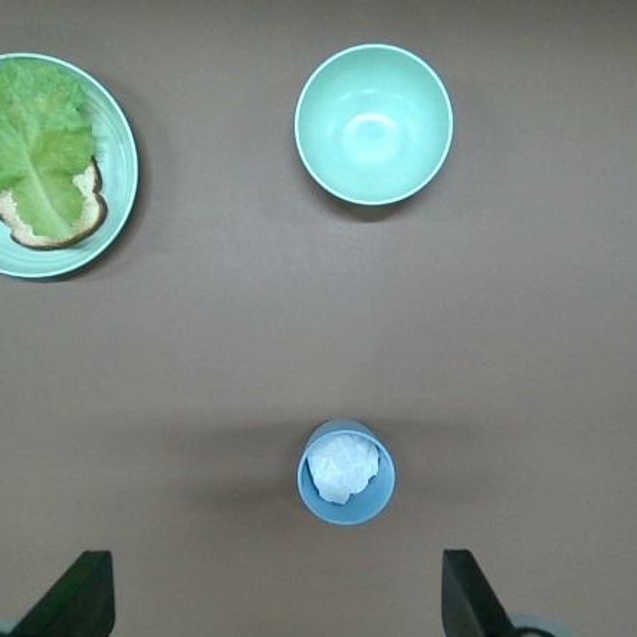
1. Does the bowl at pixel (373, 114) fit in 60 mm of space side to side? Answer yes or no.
no
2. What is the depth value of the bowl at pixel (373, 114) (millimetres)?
511
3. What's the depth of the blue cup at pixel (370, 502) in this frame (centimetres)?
47.9
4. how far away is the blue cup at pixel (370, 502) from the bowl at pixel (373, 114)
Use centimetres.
35.0
